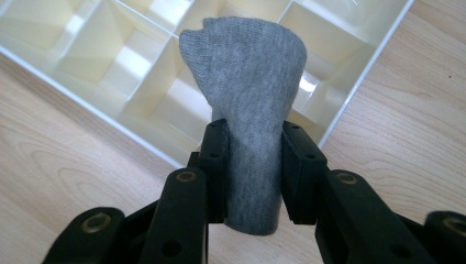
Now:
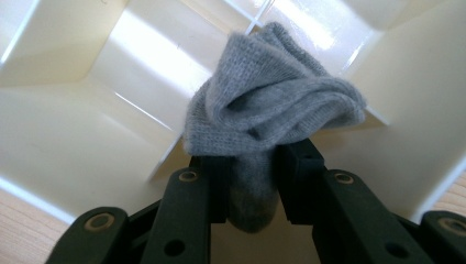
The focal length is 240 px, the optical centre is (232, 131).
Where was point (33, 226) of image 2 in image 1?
hidden
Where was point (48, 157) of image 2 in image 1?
[148, 137]
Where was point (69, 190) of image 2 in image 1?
[159, 147]
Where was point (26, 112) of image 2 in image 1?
[134, 122]
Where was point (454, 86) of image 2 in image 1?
[337, 97]
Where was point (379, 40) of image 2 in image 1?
[324, 85]
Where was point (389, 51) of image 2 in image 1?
[326, 90]
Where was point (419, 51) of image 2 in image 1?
[334, 87]
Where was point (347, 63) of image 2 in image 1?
[307, 100]
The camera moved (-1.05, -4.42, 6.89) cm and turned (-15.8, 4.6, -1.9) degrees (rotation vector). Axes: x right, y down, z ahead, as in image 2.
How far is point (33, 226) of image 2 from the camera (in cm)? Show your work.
In image 1: hidden, so can't triangulate
Depth by eye ≈ 14.0 cm
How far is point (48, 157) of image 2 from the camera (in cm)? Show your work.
In image 1: (148, 137)
Lens distortion: small
Without the rotation = (148, 137) rotated by (15.8, -4.6, 1.9) degrees = (123, 65)
Disparity in y = 65 − 157 = -92 px
Pixels from centre = 65 − 131 = -66 px
Depth = (focal length × move down − pixels from centre × move ahead) ÷ disparity = (240 × (-4.42) − (-66) × 6.89) ÷ (-92) = (-1060.8 − (-454.74)) ÷ (-92) = -606.06 ÷ (-92) = 6.6 cm
